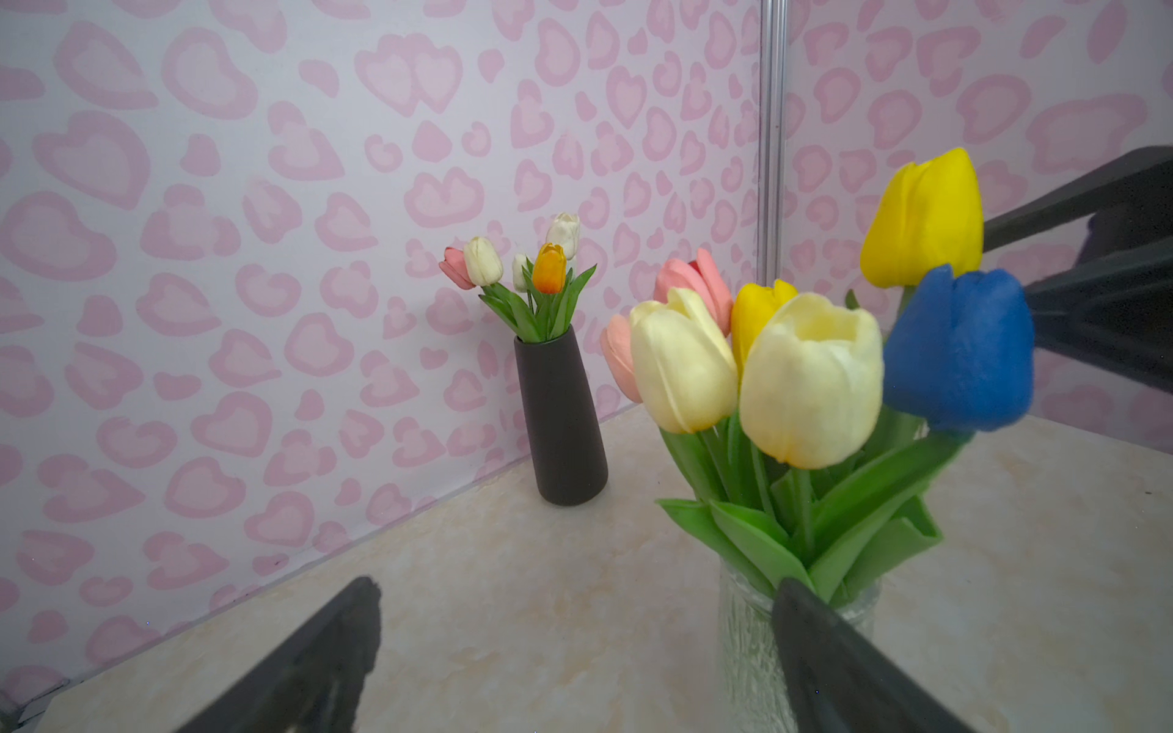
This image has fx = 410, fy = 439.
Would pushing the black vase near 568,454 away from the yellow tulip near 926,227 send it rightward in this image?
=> no
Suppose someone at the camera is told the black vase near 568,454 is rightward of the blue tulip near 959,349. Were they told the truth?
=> no
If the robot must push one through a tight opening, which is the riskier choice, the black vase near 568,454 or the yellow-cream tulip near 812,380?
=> the black vase
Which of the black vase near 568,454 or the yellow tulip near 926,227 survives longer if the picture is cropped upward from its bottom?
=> the yellow tulip
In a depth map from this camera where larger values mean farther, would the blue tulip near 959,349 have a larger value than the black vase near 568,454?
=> no
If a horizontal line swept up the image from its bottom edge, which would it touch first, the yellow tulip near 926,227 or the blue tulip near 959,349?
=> the blue tulip
